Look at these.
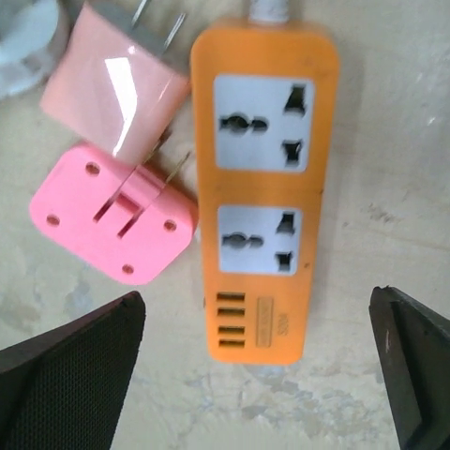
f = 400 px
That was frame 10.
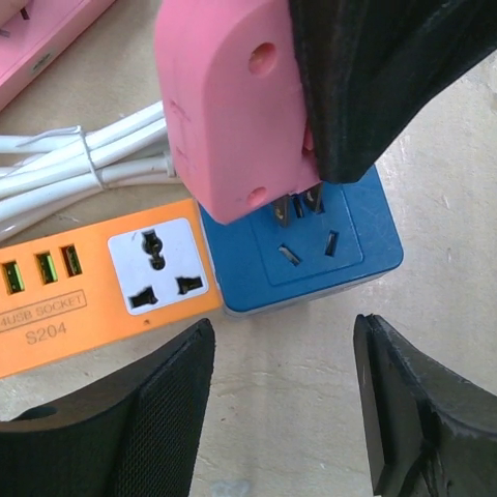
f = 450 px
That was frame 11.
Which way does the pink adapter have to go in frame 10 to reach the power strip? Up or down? Up.
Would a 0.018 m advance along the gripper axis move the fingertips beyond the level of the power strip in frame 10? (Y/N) N.
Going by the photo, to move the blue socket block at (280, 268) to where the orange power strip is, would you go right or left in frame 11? Left.
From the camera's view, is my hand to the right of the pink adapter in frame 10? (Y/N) Y.
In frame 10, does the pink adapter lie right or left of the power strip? Left.
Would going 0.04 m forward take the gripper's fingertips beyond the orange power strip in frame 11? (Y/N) Y.
